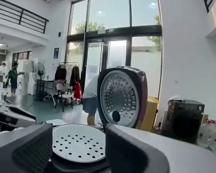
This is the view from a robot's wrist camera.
(1) The lid at 121,96 is how far from pixel 64,93? (Unit: cm)
Solution: approximately 335 centimeters
(2) Pixel 171,48 is how far from pixel 2,130? (Unit: cm)
Solution: approximately 340 centimeters
(3) Pixel 47,37 is how far from pixel 20,37? (Unit: cm)
Solution: approximately 135 centimeters
(4) Pixel 82,17 is how far from pixel 178,56? (Unit: cm)
Solution: approximately 372 centimeters
(5) For this image, determine the depth of pixel 47,37. (Unit: cm)
Solution: approximately 415 centimeters
(6) Which one's further back, the lid at 121,96 or pixel 171,48?
Solution: pixel 171,48
